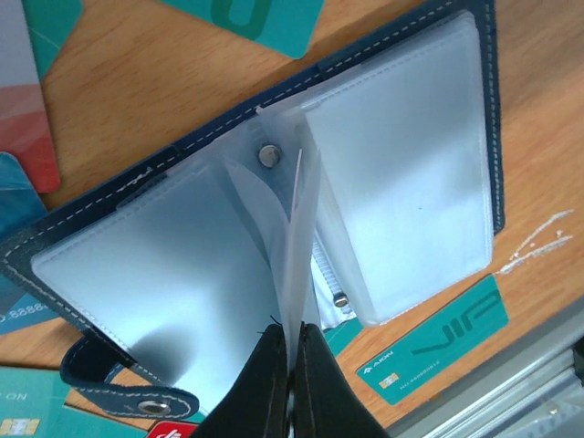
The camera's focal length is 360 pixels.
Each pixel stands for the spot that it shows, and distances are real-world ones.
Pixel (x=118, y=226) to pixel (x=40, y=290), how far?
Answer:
3.5 centimeters
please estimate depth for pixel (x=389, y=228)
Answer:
12.0 centimeters
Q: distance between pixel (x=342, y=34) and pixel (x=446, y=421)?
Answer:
25.9 centimeters
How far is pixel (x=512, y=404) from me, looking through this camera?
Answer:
26.5 centimeters
